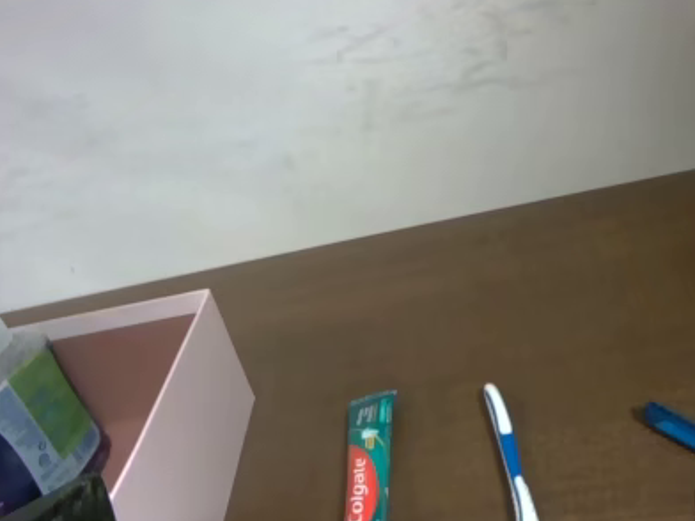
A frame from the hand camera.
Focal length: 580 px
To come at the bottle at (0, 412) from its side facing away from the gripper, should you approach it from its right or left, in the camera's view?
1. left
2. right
1.
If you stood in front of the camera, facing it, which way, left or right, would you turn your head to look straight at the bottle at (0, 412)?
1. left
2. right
2.
